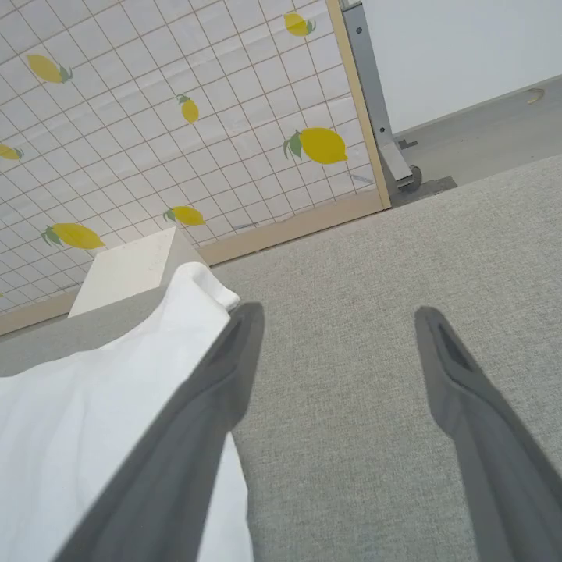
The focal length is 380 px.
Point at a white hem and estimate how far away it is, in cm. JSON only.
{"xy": [83, 436], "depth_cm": 22.3}
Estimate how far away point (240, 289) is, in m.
0.315
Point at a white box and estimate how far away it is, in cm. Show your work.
Position in the image: (134, 269)
Opposite edges: (81, 287), (194, 247)
Apparent size = sqrt((194 - 81)^2 + (287 - 247)^2) = 120 px
True size: about 25.7 cm
Distance = focal length * true size / apparent size = 380 * 25.7 / 120 = 81.4 cm
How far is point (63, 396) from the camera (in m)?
0.268
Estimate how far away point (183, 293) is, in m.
0.263
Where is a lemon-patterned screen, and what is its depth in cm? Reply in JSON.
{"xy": [97, 140], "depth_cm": 72.2}
